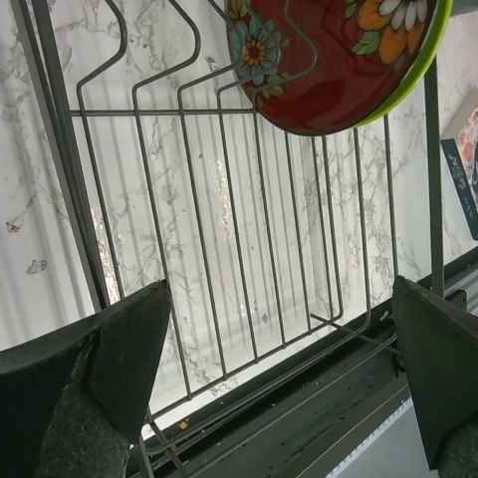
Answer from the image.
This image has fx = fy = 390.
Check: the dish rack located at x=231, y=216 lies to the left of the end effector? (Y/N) Y
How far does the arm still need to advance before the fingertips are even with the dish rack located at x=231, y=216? 0.131 meters.
